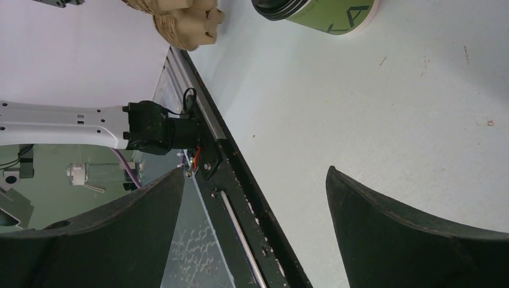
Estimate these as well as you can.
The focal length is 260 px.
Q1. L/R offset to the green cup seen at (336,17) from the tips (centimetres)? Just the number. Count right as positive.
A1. 7.6

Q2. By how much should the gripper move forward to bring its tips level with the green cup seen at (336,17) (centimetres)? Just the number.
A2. 16.2

